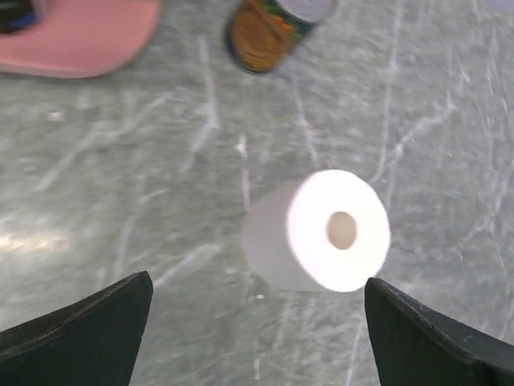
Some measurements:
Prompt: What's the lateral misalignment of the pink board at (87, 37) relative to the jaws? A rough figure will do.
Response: Left by 16 cm

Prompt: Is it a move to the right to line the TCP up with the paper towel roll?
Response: Yes

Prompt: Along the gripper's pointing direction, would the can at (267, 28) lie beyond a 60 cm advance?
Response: No

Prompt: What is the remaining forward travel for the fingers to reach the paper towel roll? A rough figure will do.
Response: Approximately 13 cm

